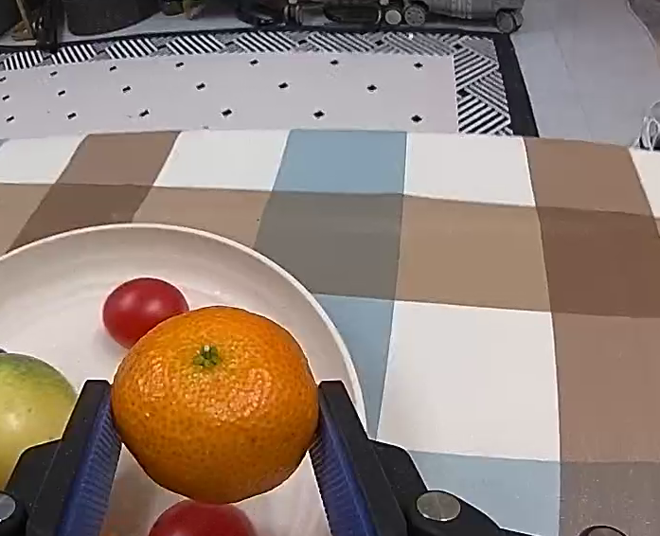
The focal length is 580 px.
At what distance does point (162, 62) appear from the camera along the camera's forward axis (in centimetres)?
136.8

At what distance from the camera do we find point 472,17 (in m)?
1.369

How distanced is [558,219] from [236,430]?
0.685ft

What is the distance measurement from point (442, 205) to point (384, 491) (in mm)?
201

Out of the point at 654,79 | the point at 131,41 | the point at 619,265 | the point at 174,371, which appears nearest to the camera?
the point at 174,371

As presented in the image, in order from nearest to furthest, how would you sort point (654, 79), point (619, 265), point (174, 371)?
point (174, 371) < point (619, 265) < point (654, 79)

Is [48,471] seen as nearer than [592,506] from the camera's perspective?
Yes

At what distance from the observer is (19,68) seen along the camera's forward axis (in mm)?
1474

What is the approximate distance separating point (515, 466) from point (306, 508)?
0.071 meters

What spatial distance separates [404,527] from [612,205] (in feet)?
0.773

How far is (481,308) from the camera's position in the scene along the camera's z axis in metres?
0.227

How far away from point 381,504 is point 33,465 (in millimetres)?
56

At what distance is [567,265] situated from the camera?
0.785 feet

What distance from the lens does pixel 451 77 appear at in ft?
4.025

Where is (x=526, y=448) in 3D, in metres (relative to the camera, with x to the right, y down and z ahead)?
(0.069, 0.061, 0.185)

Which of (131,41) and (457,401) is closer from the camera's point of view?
(457,401)

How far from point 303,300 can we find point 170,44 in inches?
57.49

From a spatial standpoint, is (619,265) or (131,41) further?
(131,41)

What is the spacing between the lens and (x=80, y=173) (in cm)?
30.7

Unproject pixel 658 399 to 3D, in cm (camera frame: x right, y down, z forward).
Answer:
(12.8, 4.9, 19.2)

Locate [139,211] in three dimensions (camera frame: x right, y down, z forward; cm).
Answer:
(-9.5, -2.8, 28.0)

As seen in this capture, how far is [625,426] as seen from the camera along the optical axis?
0.186 metres

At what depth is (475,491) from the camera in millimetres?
176
